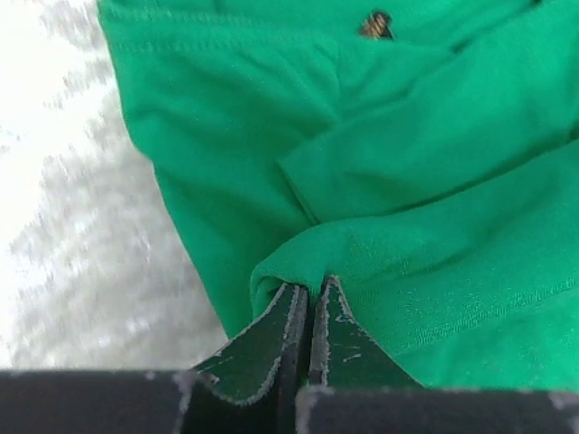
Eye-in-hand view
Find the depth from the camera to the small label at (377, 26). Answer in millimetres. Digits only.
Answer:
199
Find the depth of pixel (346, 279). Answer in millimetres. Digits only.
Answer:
150
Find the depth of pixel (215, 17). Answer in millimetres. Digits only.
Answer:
167
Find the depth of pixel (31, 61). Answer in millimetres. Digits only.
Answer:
168
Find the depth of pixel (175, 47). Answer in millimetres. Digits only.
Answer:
163
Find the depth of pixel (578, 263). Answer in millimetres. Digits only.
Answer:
159
